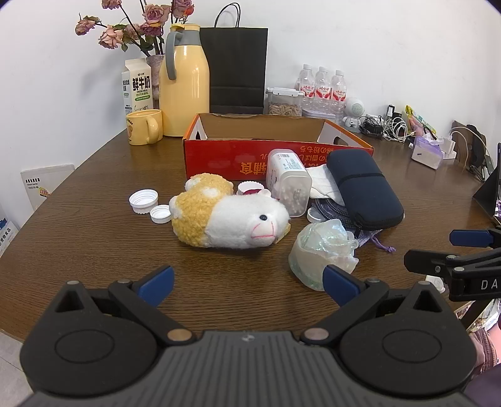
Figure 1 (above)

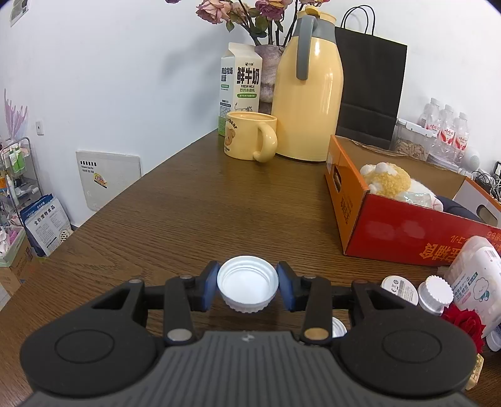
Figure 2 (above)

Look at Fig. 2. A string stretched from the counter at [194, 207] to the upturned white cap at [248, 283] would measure 0.165 m.
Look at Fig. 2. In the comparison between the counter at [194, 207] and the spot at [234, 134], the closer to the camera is the counter at [194, 207].
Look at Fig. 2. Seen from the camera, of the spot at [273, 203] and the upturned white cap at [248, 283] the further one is the spot at [273, 203].
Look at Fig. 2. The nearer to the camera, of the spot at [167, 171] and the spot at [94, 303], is the spot at [94, 303].
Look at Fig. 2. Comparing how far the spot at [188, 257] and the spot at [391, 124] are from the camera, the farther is the spot at [391, 124].
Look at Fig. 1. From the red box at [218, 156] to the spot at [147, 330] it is 0.315 m.
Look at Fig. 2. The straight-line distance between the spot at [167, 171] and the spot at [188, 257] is 0.203 m.
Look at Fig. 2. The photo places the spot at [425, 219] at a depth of 0.174 m.
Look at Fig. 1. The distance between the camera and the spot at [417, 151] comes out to 0.577 m.
